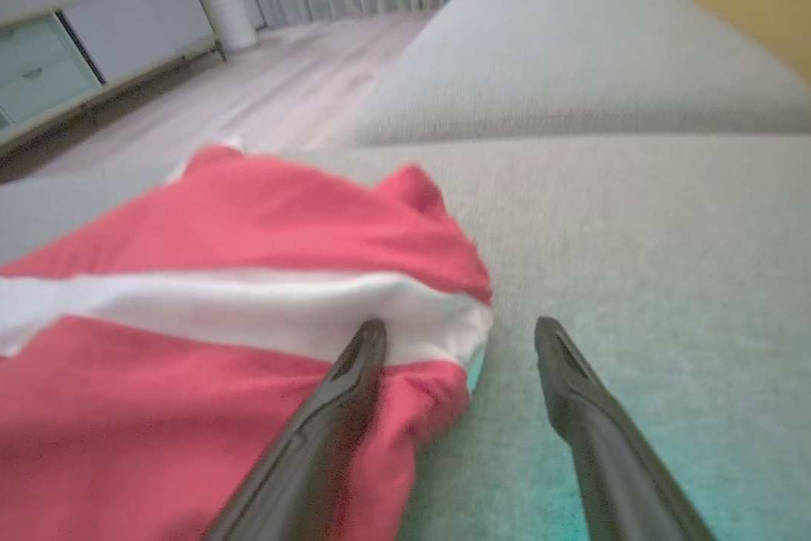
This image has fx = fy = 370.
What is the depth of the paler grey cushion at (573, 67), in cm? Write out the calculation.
True size ≈ 48.1 cm
Edges: (388, 72), (780, 62)
Size in pixels = √((780 − 388)² + (72 − 62)²) = 392 px
Distance = focal length × true size / size in pixels = 370 × 48.1 / 392 = 45.4 cm
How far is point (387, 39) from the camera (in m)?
2.272
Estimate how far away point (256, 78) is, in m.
1.970
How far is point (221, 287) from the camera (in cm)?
9.3
